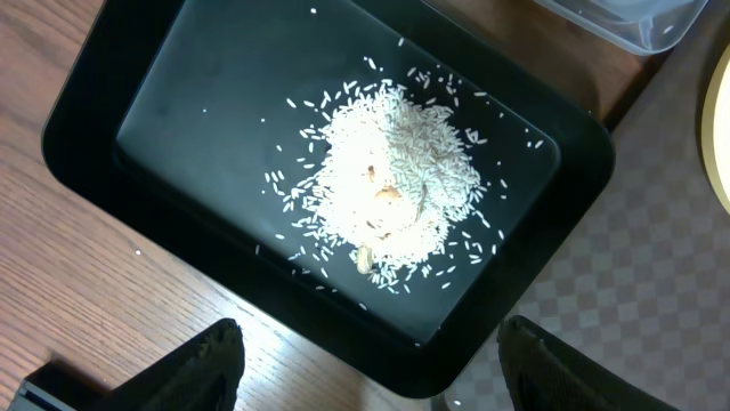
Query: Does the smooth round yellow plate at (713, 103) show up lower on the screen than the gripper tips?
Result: No
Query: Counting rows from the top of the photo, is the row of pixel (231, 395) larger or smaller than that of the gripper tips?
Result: Larger
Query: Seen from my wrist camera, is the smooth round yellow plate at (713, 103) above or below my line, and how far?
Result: 32 mm up
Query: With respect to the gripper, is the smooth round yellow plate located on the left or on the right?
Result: Right
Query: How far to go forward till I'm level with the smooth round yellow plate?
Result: ~146 mm
